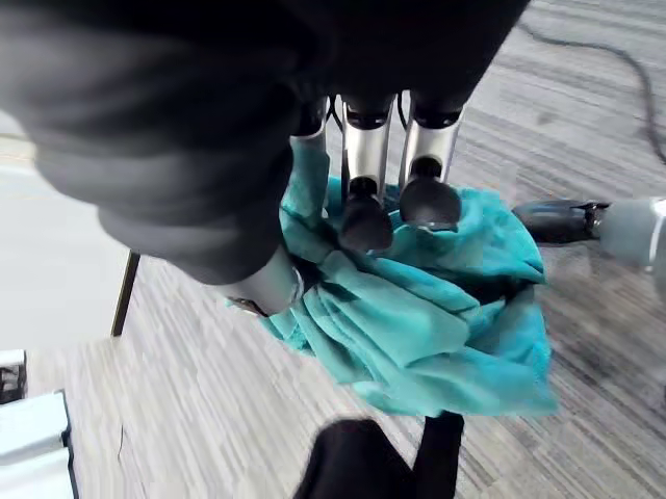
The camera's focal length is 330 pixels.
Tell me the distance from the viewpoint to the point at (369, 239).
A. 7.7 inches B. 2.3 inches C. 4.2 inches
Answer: C
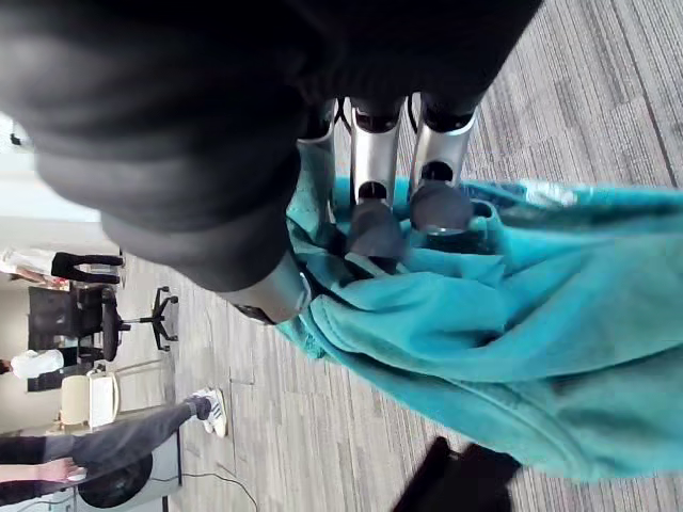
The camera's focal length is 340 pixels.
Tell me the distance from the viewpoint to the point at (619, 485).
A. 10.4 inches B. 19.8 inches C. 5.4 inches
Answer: B
